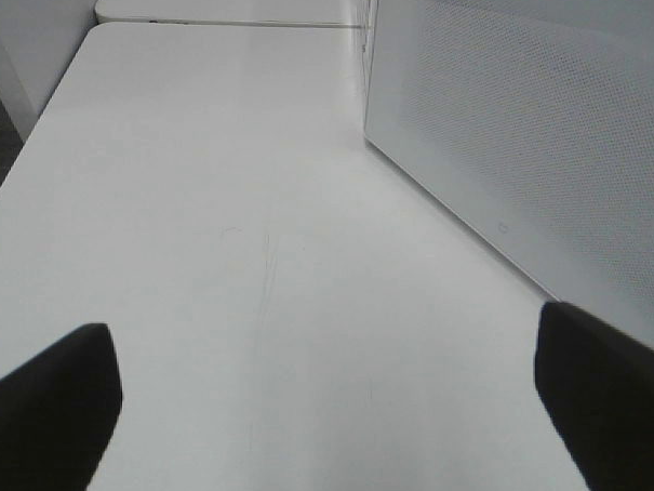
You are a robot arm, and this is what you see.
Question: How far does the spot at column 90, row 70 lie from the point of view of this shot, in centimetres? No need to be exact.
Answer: Depth: 61 cm.

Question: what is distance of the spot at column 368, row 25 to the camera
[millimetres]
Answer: 545 mm from the camera.

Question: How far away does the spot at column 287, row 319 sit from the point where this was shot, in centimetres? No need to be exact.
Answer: That's 41 cm.

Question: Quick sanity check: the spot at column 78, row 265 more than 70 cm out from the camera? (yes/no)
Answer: No

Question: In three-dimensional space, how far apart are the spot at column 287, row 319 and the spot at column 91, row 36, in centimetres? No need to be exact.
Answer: The distance is about 48 cm.

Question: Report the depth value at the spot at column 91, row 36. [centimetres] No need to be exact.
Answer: 65 cm, roughly.

